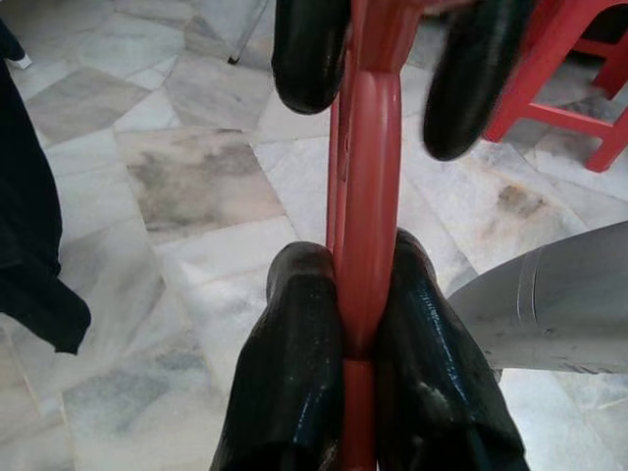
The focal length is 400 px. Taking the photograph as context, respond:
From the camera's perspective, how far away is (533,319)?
271mm

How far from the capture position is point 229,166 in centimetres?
100.3

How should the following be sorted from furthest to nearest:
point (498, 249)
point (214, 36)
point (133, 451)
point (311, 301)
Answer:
point (214, 36) → point (498, 249) → point (133, 451) → point (311, 301)

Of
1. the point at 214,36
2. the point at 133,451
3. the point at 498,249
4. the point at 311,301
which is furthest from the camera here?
the point at 214,36

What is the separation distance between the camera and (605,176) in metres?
1.049

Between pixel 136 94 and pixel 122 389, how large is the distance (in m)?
0.792

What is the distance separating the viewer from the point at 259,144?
103.8 centimetres

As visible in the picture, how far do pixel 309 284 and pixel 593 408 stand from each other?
2.989ft

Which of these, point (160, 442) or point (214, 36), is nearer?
point (160, 442)

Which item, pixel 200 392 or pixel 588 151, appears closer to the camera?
pixel 200 392

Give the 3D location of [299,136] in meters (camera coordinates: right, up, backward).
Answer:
(-0.048, 0.262, -1.054)

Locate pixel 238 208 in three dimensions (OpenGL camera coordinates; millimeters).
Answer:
(-188, 64, -944)

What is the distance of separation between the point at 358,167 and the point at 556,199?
1119 mm

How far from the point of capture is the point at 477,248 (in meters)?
0.922

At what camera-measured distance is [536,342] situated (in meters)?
0.275

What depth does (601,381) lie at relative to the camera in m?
0.768

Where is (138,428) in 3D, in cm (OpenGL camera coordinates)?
(-33.1, -35.6, -72.6)

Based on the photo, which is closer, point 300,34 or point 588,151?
point 300,34

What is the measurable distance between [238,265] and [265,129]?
400mm

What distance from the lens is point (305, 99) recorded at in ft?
0.273

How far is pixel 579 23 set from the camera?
831 mm

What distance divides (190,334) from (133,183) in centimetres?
41.8

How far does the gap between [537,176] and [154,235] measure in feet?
3.187
